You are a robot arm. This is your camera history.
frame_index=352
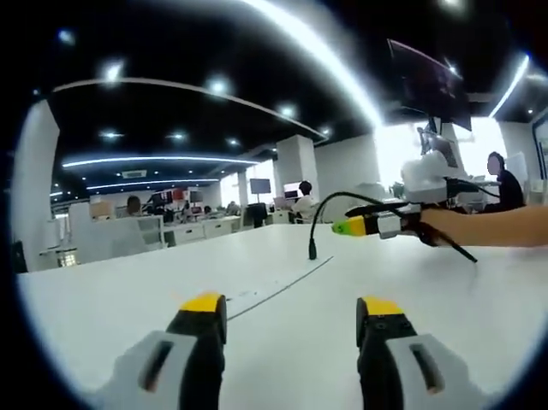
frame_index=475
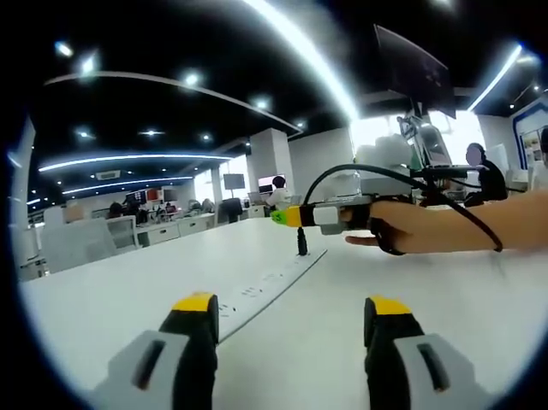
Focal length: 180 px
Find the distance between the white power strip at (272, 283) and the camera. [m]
0.22
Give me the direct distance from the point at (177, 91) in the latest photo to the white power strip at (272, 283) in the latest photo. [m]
3.35
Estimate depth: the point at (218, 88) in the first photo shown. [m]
1.89
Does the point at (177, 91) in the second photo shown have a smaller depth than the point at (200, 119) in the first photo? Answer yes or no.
Yes.
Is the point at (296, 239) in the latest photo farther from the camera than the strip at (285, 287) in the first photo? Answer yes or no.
Yes.
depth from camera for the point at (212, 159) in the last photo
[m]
5.40
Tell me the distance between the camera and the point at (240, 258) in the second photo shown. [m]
0.33
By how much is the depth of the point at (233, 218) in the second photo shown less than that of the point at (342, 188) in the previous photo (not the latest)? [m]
2.86
